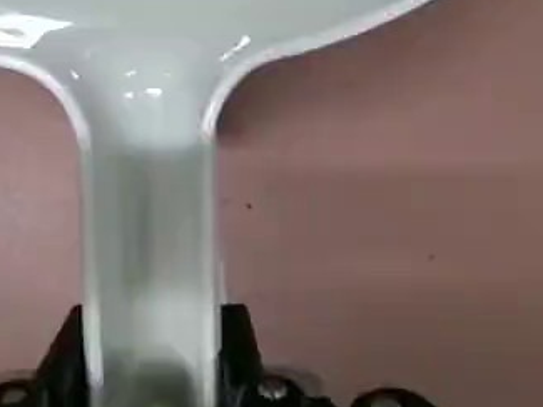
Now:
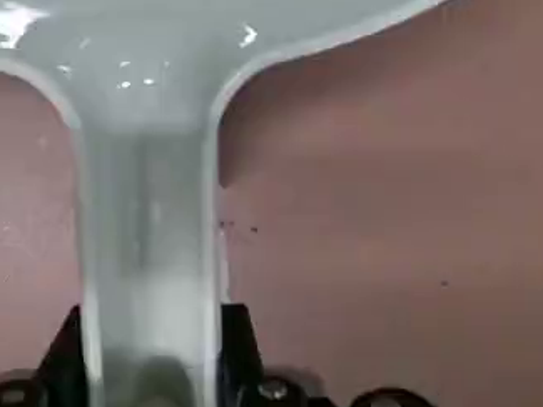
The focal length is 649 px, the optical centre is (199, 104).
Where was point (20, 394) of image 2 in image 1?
on the gripper
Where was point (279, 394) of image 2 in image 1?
on the gripper
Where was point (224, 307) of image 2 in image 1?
on the gripper
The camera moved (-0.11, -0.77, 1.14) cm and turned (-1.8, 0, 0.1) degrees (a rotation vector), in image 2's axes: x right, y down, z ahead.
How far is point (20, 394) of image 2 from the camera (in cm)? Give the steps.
In image 1: it moves with the camera, so can't triangulate
Depth ≈ 10.6 cm
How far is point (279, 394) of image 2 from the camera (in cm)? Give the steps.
In image 1: it moves with the camera, so can't triangulate
Depth ≈ 10.5 cm
